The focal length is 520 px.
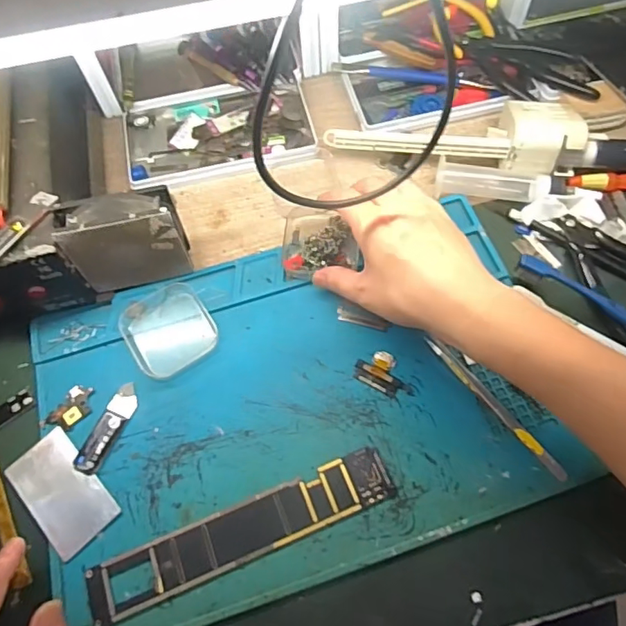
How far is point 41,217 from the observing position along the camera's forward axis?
357 mm

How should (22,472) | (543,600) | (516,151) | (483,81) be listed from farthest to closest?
1. (483,81)
2. (516,151)
3. (22,472)
4. (543,600)

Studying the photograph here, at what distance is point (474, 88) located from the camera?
0.50 metres

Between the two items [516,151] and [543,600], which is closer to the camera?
[543,600]

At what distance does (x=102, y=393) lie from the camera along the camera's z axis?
387mm

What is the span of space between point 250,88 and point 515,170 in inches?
10.25

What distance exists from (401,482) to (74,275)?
0.28 metres

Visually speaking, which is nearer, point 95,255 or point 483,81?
point 95,255

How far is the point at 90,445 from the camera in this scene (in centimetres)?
37.2

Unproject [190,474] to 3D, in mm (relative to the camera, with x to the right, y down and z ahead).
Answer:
(-86, 112, 364)

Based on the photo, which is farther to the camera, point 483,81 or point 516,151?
point 483,81

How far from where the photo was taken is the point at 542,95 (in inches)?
19.28

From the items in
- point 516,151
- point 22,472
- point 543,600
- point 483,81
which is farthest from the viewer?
point 483,81

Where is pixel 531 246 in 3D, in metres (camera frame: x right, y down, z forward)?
(0.183, -0.056, 0.430)

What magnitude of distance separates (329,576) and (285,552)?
0.03 m

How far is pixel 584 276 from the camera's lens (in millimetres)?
411

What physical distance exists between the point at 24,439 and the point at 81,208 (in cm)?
17.2

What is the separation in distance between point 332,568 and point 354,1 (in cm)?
50.6

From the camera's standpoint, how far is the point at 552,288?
1.316 feet

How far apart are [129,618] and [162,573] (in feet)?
0.10

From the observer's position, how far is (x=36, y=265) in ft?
1.16

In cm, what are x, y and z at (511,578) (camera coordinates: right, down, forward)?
(12.5, 16.8, 33.1)

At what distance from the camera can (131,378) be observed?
39.0 cm
